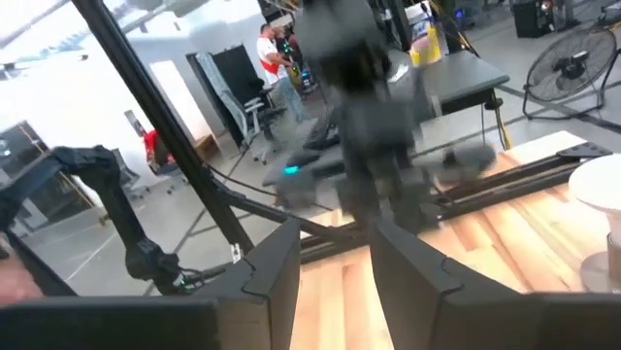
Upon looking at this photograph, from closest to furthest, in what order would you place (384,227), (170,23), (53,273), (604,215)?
(384,227) → (604,215) → (53,273) → (170,23)

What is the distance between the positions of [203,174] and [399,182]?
1.544 feet

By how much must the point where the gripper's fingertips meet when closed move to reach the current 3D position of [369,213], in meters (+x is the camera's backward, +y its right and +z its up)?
(-0.148, 0.040, -0.011)

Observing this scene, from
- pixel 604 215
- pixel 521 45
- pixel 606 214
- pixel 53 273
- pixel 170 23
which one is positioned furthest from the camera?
pixel 170 23

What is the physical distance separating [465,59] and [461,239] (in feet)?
2.395

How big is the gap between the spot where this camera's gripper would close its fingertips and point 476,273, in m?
0.049

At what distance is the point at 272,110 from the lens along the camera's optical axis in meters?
4.702

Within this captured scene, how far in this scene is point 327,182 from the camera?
277 millimetres

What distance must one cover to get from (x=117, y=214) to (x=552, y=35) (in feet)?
16.873

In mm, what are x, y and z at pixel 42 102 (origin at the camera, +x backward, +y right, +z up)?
(-4579, -3904, 1101)

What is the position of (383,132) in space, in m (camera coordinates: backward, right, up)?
(-0.247, 0.060, 0.035)

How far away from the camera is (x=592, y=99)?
237.9 cm

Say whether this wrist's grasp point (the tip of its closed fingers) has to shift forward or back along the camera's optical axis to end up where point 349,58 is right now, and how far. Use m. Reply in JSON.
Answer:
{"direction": "forward", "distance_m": 0.139}

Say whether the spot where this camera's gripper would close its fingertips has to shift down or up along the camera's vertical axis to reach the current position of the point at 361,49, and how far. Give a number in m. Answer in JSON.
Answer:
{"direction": "up", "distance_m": 0.119}

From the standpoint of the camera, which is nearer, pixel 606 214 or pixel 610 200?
pixel 610 200

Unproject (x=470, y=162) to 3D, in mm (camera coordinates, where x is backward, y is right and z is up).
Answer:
(-260, 135, 12)

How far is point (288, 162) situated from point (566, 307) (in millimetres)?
1048

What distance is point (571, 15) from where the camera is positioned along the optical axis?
373.6 centimetres

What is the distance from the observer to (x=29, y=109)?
14.922 feet

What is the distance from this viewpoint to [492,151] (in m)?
0.250

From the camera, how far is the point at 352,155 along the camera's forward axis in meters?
0.262

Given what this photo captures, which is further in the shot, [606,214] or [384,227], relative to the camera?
[606,214]

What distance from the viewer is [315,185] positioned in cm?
27.5

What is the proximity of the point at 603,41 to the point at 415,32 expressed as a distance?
1.974 m

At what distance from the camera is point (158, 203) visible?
4841 millimetres

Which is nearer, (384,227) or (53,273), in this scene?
(384,227)

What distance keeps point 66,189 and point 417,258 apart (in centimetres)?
661.8
